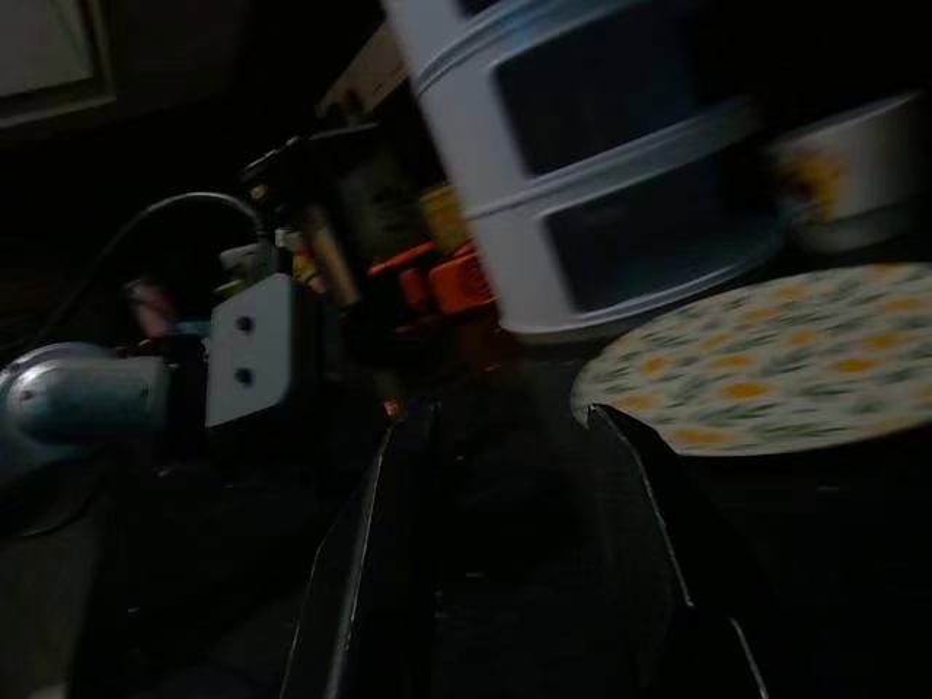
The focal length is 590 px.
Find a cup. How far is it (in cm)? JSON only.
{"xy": [849, 181], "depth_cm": 35.2}
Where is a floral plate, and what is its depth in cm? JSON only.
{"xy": [813, 360], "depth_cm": 25.1}
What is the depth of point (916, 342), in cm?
23.3
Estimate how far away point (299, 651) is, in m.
0.06
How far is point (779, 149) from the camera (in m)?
0.38
